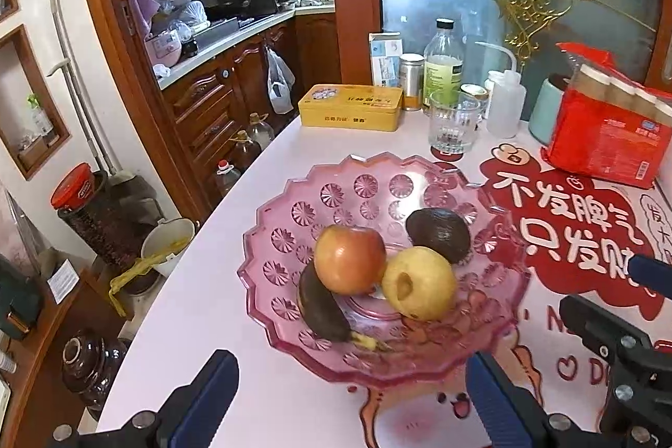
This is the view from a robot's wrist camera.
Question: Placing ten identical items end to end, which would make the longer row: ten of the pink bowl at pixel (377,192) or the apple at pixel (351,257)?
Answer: the pink bowl

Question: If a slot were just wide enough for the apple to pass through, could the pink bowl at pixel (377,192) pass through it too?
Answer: no

